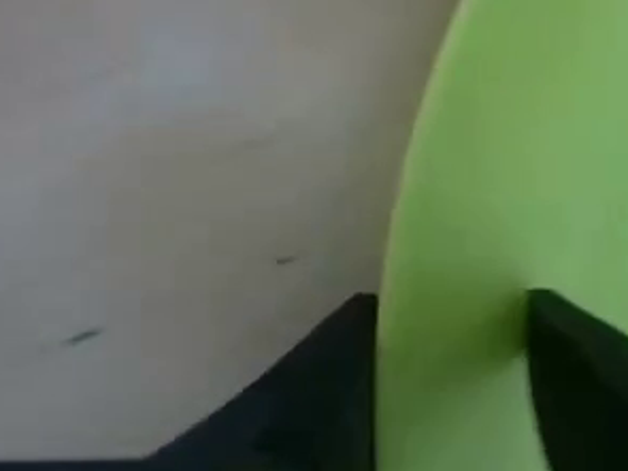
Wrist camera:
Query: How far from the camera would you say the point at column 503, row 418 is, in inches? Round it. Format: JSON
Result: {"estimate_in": 4}
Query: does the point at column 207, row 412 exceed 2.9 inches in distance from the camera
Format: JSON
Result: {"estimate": true}
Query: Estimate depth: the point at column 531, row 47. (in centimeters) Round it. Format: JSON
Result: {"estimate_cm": 9}
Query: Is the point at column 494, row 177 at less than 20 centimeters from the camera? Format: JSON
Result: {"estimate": true}
